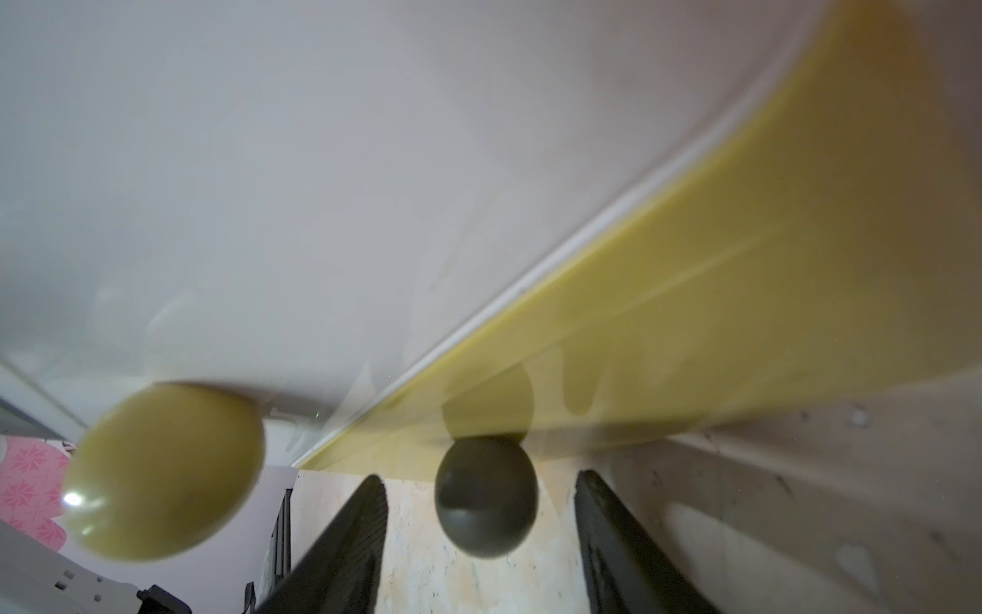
Query: on the wrist cam picture how far up or down is the yellow knob from where the fingers aim
Result: You need 3.8 centimeters up.
Query: which way to nudge the arm for the yellow knob, left or right
Result: left
